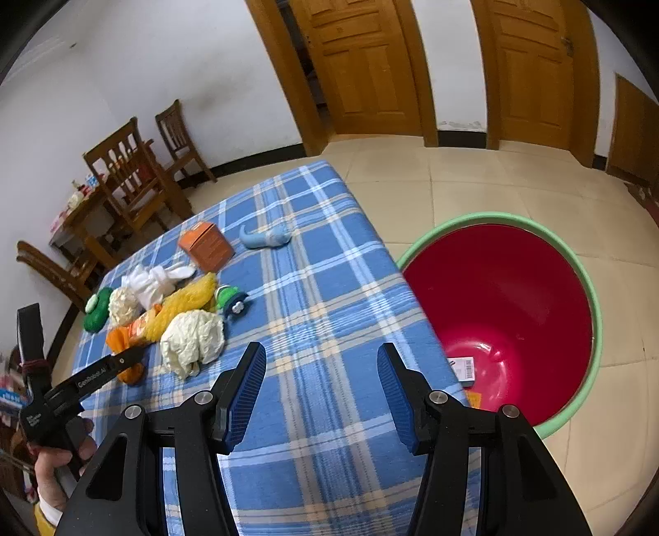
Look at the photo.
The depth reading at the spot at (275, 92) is 56.1 inches.
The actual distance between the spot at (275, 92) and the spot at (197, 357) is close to 74.4 inches.
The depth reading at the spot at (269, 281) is 9.9 inches.
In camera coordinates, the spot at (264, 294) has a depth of 9.5 inches.
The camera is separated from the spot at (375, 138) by 68.2 inches.
